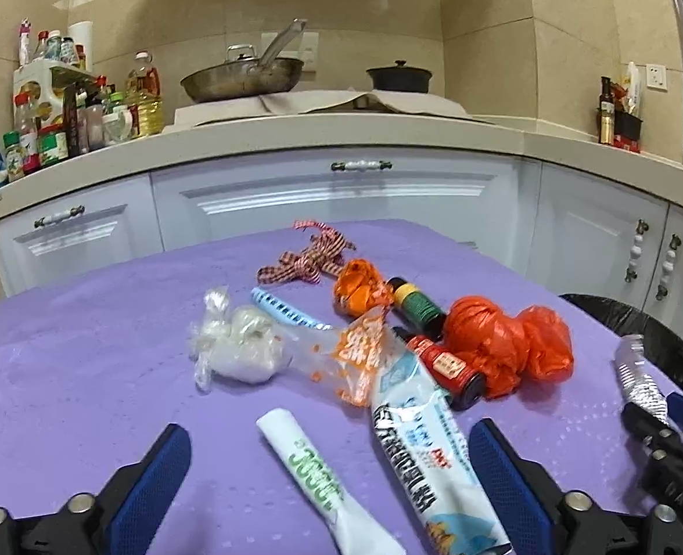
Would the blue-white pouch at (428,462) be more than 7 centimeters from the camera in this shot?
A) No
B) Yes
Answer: B
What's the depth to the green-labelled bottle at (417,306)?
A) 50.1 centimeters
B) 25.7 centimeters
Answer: B
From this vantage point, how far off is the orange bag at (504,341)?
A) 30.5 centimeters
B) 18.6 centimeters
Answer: B
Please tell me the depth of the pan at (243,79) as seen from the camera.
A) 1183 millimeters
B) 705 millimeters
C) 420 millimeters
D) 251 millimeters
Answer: B
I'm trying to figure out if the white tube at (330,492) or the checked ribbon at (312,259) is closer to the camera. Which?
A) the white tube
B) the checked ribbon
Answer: A
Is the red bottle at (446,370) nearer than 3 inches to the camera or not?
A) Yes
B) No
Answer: B
